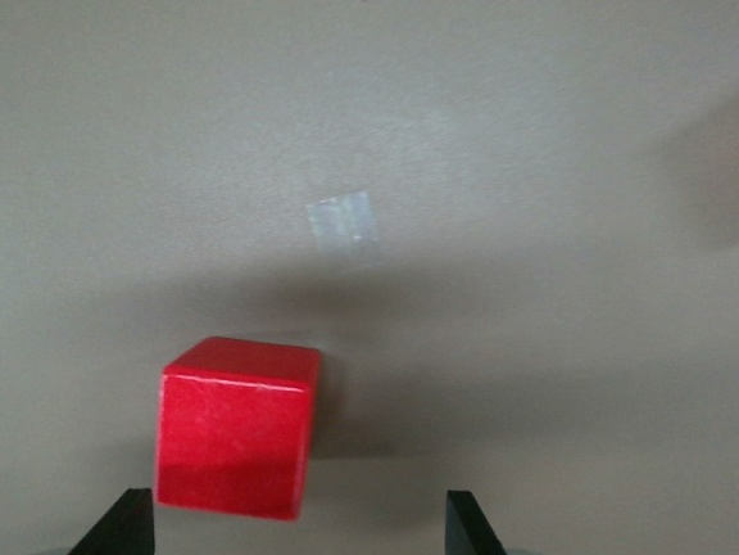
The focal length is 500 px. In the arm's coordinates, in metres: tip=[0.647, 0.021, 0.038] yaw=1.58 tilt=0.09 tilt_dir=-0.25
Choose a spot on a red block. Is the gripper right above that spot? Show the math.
Red block: pixel (235, 397)
Going straight down, the gripper lands at: (301, 502)
Error right in the picture ≈ -0.019 m
Error up in the picture ≈ 0.038 m
Picture right, in the arm's axes = (cos(yaw), sin(yaw)) = (cos(1.58), sin(1.58)) = (-0.009, 1.000)
Picture up, in the arm's axes = (-sin(yaw), cos(yaw)) = (-1.000, -0.009)
Move = error right × picture right + error up × picture up = -0.019 × (-0.009, 1.000) + 0.038 × (-1.000, -0.009) = (-0.038, -0.019) m
Target = tip + move = (0.647, 0.021) + (-0.038, -0.019) = (0.609, 0.002) m
Length of the move = √((-0.038)² + (-0.019)²) = 0.042 m
Lined up (within 0.02 m)? 0.042 ≥ 0.02, so no
